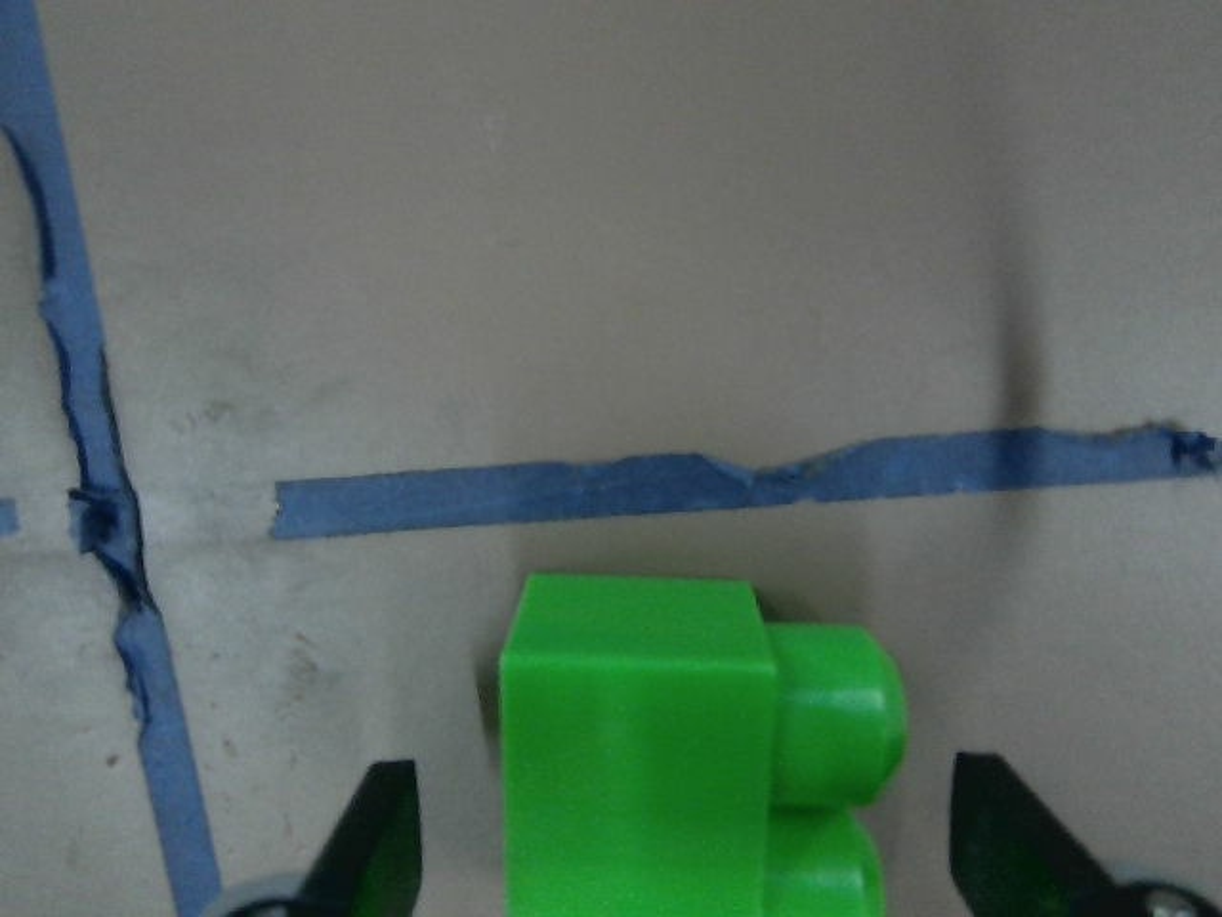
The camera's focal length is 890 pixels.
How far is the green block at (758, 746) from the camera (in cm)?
12.8
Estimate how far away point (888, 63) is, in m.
0.130
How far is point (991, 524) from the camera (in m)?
0.145
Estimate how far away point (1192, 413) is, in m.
0.139
